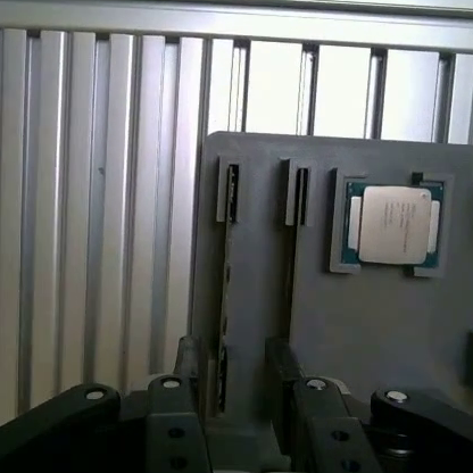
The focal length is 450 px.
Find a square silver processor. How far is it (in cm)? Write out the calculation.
Position in the image: (396, 214)
Edges: (393, 187), (393, 264)
Span in the image = 264 - 187 = 77 px
Real span ≈ 4.2 cm
Distance = focal length · real span / span in the image = 450 · 4.2 / 77 = 24.5 cm
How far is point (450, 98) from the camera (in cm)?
25.8
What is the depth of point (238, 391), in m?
0.26
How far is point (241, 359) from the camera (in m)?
0.26
